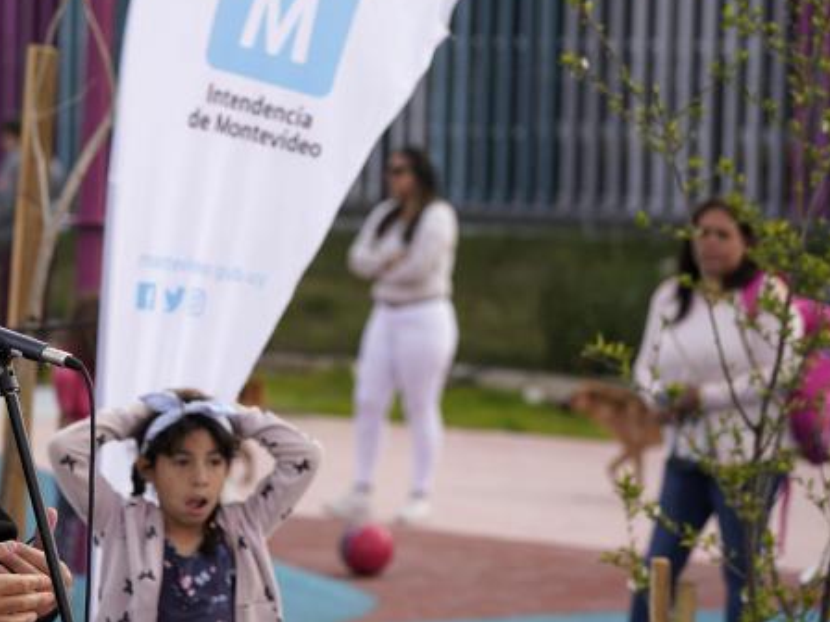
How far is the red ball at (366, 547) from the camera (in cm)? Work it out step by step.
Opposite edges: (338, 550), (394, 550)
Physical size ≈ 25.4 cm
Size in the image = 394 - 338 = 56 px
Focal length ≈ 2300 px
Distance = focal length * physical size / size in the image = 2300 * 25.4 / 56 = 1043.2 cm
